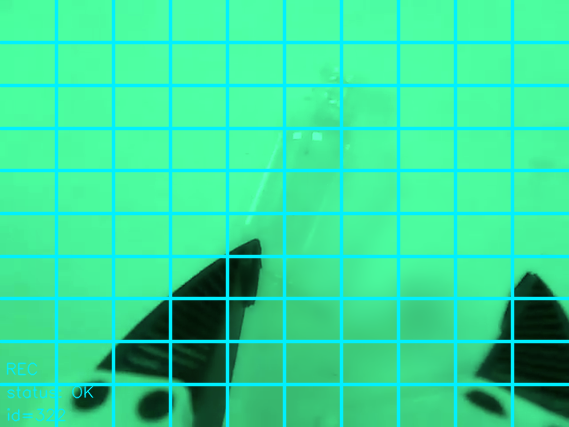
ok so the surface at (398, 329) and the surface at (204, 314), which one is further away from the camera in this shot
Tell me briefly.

The more distant is the surface at (398, 329).

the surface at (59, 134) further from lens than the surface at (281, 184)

Yep.

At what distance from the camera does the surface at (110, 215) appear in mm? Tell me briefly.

Roughly 237mm.

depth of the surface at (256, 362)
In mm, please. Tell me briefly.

Roughly 228mm.

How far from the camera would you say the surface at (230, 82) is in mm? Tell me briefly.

I'd estimate 201mm.

